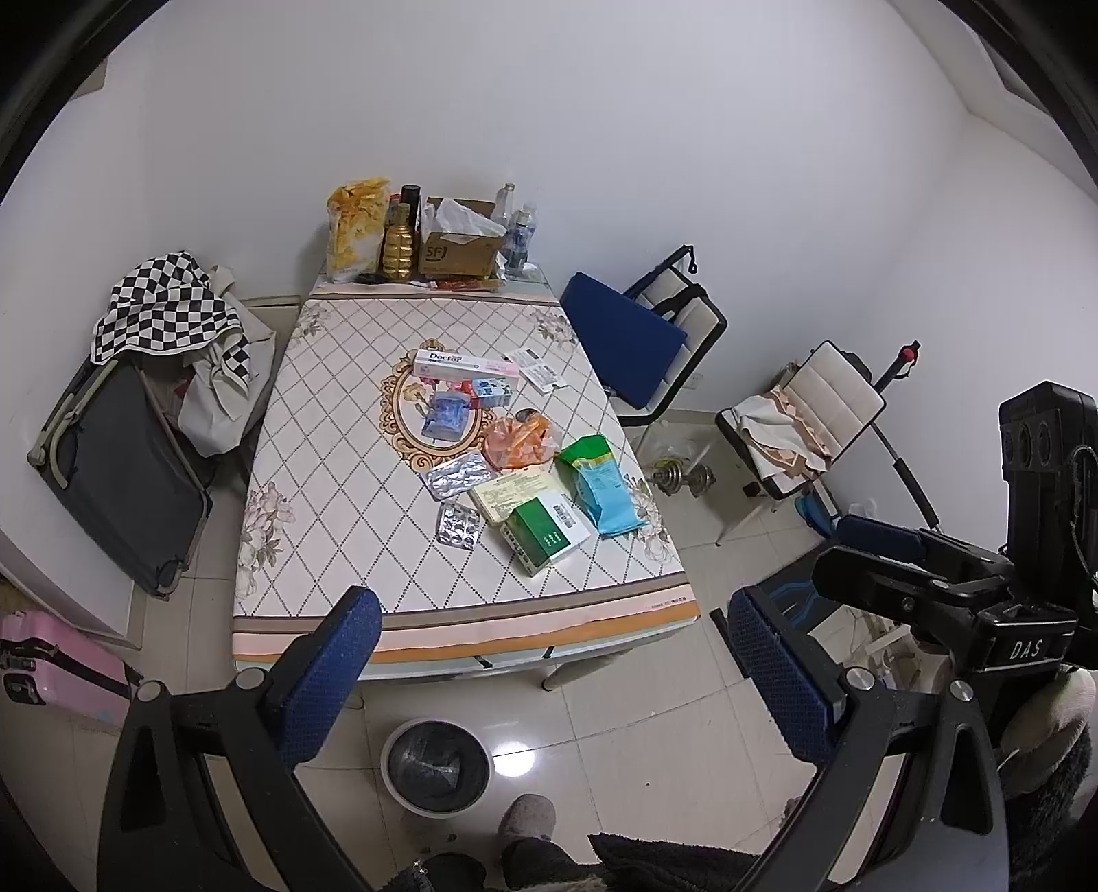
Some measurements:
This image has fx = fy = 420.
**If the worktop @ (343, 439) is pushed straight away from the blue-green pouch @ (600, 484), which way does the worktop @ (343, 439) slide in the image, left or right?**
Left.

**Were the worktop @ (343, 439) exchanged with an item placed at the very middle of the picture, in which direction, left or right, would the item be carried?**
Left.

